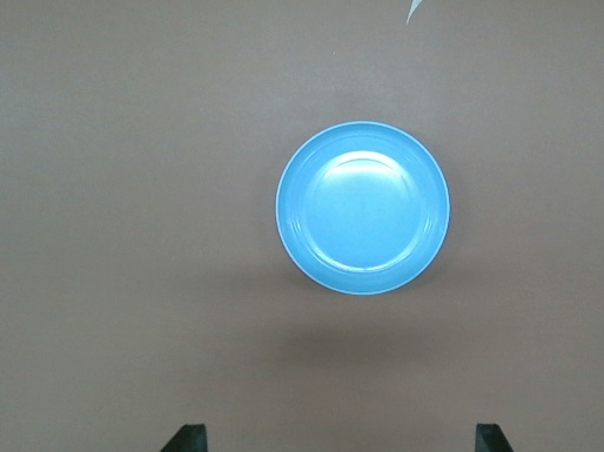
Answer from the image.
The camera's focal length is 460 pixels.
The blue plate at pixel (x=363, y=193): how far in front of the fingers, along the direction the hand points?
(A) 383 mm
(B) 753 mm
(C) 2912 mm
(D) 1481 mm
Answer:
(A)
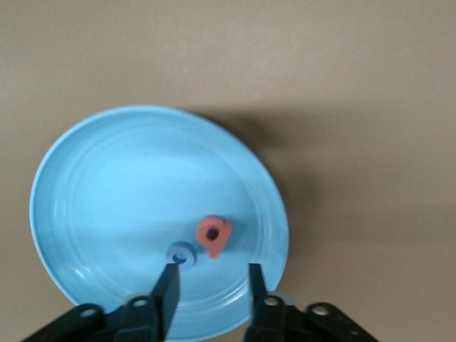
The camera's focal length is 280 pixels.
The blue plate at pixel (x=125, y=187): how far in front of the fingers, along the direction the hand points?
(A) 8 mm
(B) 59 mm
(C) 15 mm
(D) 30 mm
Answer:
(B)
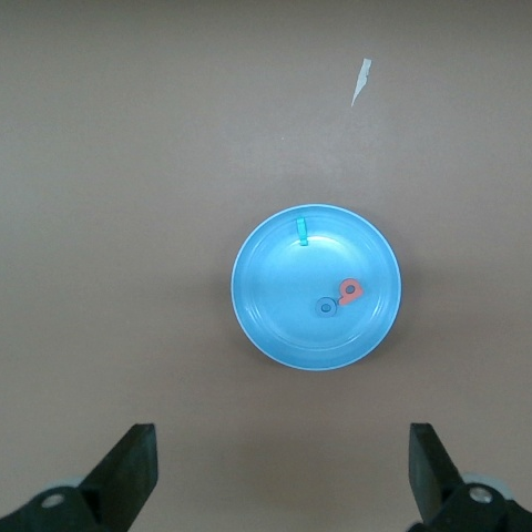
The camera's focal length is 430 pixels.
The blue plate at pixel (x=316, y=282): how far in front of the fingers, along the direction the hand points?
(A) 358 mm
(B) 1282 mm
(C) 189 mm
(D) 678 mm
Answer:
(A)
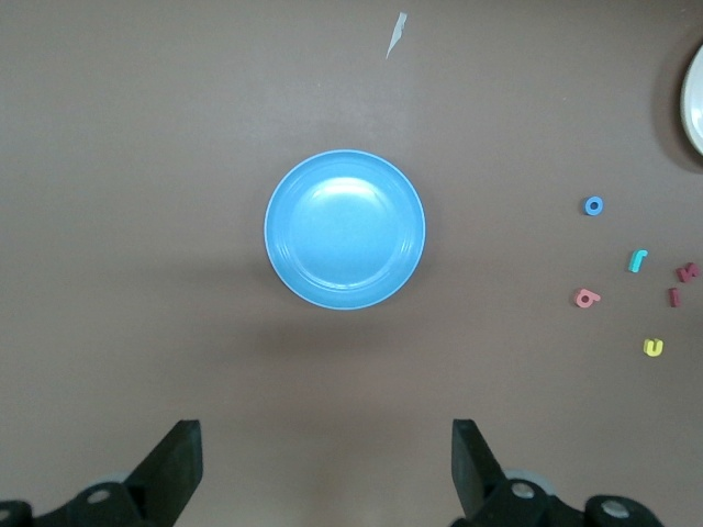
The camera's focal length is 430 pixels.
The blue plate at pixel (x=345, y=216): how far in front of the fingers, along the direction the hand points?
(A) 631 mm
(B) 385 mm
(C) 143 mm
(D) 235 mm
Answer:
(B)
